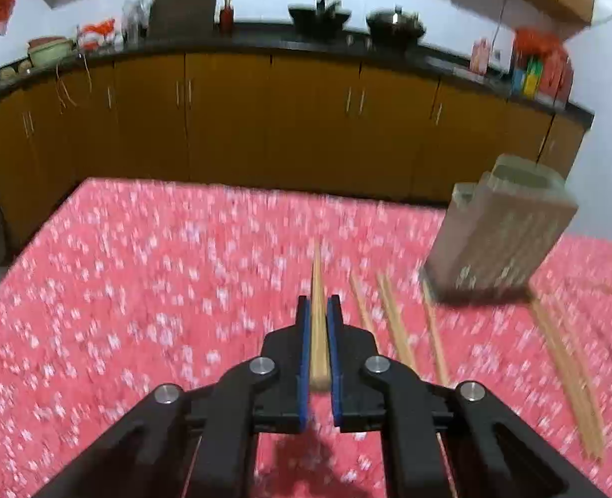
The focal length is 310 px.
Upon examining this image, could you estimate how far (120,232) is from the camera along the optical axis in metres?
0.317

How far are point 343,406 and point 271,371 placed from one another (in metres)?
0.020

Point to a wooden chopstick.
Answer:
(317, 284)

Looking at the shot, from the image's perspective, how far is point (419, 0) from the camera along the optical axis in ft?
4.246

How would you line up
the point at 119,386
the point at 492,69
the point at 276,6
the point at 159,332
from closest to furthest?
1. the point at 119,386
2. the point at 159,332
3. the point at 276,6
4. the point at 492,69

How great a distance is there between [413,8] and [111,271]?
1.973m

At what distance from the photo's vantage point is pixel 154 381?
20.1 cm

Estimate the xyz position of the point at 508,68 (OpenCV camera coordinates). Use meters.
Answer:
(1.399, -1.233, 1.518)

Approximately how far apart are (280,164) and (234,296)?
4.039 feet

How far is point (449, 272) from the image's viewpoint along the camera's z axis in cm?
26.6

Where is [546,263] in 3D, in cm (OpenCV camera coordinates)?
(36.6, 2.8, 36.6)

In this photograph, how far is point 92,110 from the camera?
1139 millimetres

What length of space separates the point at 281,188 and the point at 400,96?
72.7cm

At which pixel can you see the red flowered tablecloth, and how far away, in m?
(129, 304), 0.249 m

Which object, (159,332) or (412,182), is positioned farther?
(412,182)

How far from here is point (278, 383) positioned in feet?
0.236

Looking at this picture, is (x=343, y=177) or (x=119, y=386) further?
(x=343, y=177)

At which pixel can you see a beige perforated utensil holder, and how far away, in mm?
(500, 239), 236 mm

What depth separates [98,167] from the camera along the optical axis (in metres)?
1.346

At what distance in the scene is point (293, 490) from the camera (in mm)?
156
